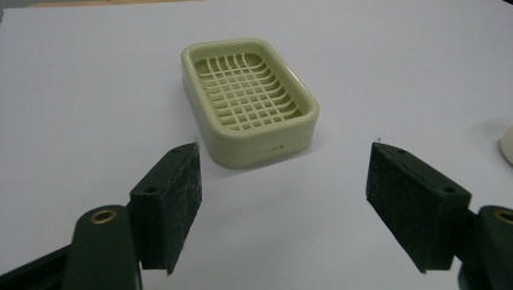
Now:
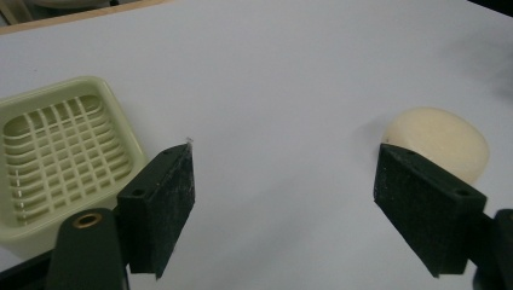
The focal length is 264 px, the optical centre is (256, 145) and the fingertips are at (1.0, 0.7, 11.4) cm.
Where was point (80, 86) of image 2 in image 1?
[248, 45]
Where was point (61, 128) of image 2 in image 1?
[233, 74]
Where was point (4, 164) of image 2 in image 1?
[204, 90]
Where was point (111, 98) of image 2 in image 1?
[278, 57]
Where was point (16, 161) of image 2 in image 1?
[207, 90]
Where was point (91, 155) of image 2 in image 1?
[261, 97]
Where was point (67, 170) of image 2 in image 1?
[246, 104]
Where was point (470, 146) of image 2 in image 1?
out of view
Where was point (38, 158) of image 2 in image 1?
[221, 92]
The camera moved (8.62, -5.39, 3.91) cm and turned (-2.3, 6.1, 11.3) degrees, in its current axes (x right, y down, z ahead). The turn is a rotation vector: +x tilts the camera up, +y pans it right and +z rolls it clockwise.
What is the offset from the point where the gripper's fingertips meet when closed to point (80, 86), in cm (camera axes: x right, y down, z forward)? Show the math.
Match in image 1: (248, 45)
Lens distortion: small
Without the rotation = (248, 45) rotated by (2.3, -6.1, -11.3) degrees = (198, 38)
Parallax in x = 198 - 80 = 118 px
Pixels from centre = 198 - 256 = -58 px
Depth = (focal length * move right - pixels from centre * move ahead) / parallax = (264 * 8.62 - (-58) * 3.91) / 118 = (2275.68 - (-226.78)) / 118 = 2502.46 / 118 = 21.2 cm
Right of the camera ~ -14.3 cm
Down from the camera ~ -4.8 cm
From the fingertips = (right, down, depth) - fingertips = (-14.3, -4.8, 21.2) - (1.0, 0.7, 11.4) = (-15.3, -5.5, 9.8) cm
Between the fingers? no
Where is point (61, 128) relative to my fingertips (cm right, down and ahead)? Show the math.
Match in image 1: (233, 74)
Lens distortion: small
Without the rotation = (233, 74) rotated by (2.3, -6.1, -11.3) degrees = (189, 70)
Parallax in x = 189 - 61 = 128 px
Pixels from centre = 189 - 256 = -67 px
Depth = (focal length * move right - pixels from centre * move ahead) / parallax = (264 * 8.62 - (-67) * 3.91) / 128 = (2275.68 - (-261.97)) / 128 = 2537.65 / 128 = 19.8 cm
Right of the camera ~ -14.9 cm
Down from the camera ~ -1.3 cm
From the fingertips = (right, down, depth) - fingertips = (-14.9, -1.3, 19.8) - (1.0, 0.7, 11.4) = (-15.9, -2.0, 8.4) cm
Between the fingers? no
